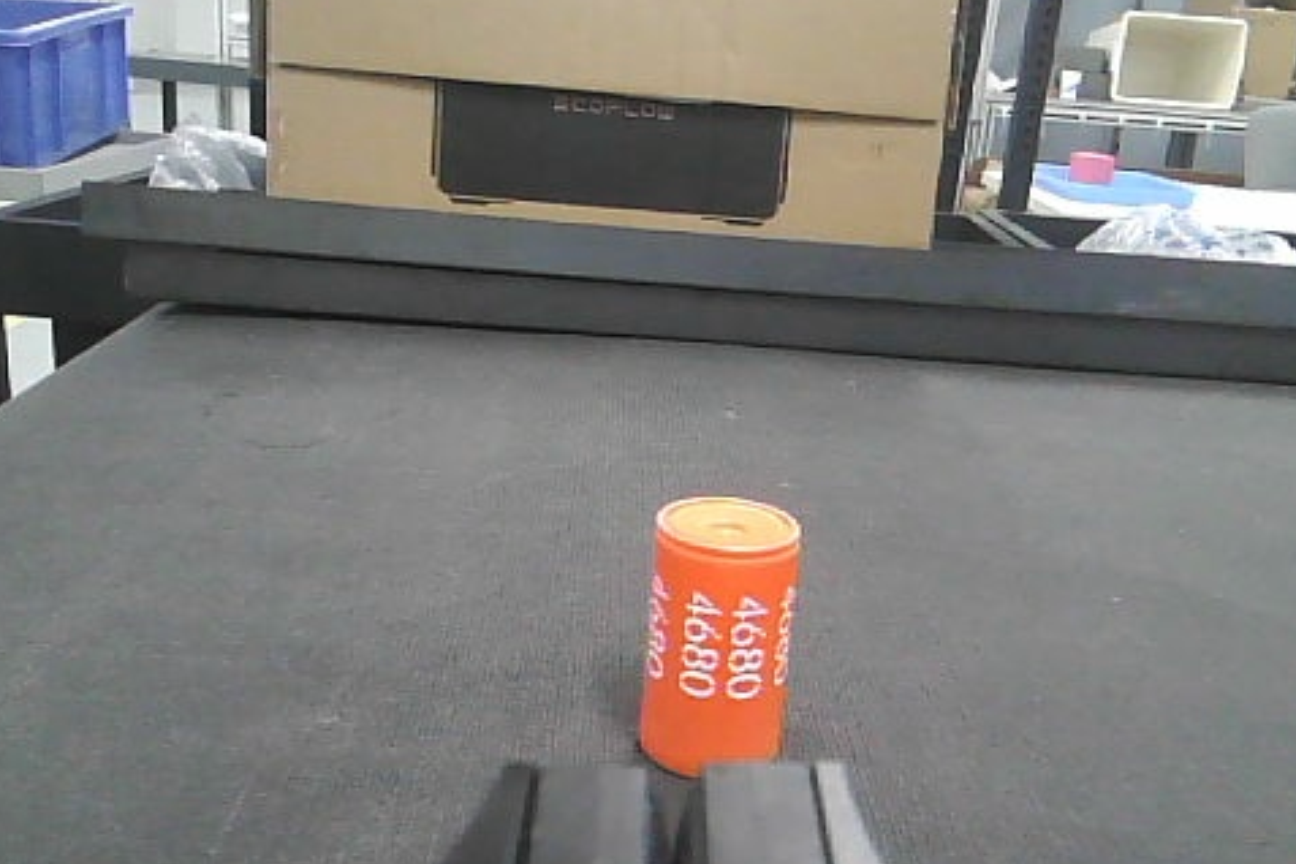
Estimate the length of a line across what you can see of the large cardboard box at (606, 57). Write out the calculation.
True span ~ 45.6 cm
Opposite edges: (268, 30), (950, 86)
Apparent span = sqrt((950 - 268)**2 + (86 - 30)**2) = 684 px
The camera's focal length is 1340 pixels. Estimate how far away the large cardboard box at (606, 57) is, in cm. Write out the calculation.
Depth = focal length * true span / apparent span = 1340 * 45.6 / 684 = 89.3 cm
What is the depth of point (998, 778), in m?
0.434
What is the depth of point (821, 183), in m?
0.922
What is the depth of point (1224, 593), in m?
0.595
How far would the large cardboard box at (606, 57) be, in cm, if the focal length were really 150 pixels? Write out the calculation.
Depth = focal length * true span / apparent span = 150 * 45.6 / 684 = 10.0 cm
